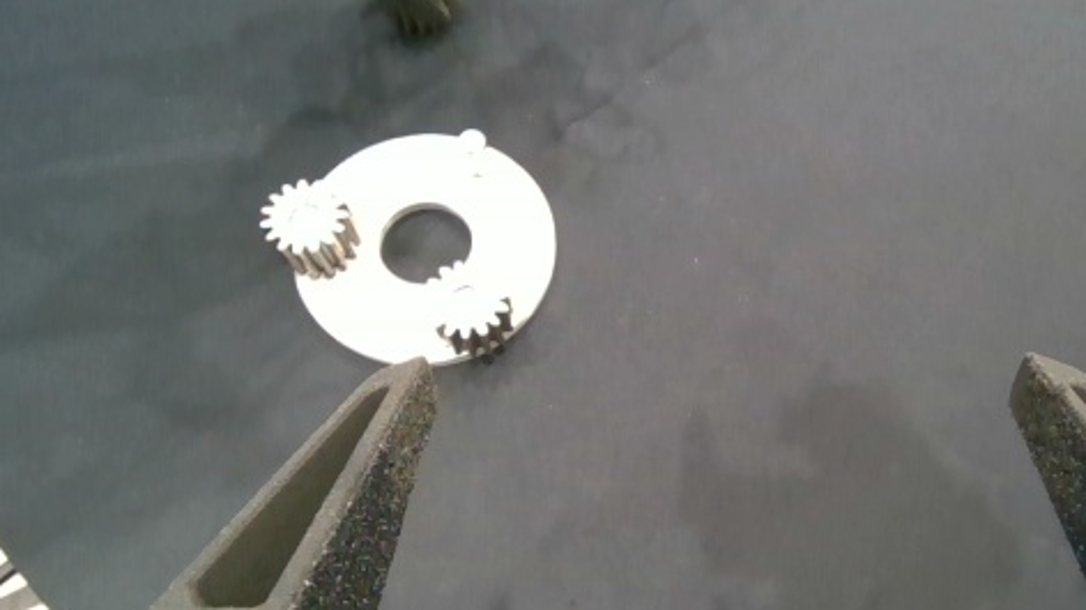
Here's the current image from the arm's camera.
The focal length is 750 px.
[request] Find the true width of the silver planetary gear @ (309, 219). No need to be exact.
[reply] 48 millimetres
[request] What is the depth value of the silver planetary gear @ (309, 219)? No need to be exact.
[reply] 382 millimetres
